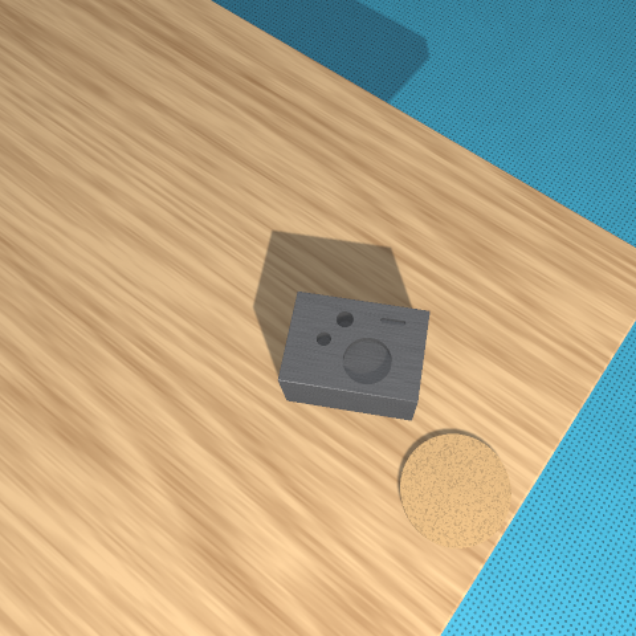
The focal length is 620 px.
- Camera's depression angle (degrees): 67
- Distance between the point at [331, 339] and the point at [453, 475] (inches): 5.7
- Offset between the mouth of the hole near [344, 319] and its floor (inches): 0.8
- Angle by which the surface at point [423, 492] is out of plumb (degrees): 90
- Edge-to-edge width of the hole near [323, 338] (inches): 0.4
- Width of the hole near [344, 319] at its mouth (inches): 0.5
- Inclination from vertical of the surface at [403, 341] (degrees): 90
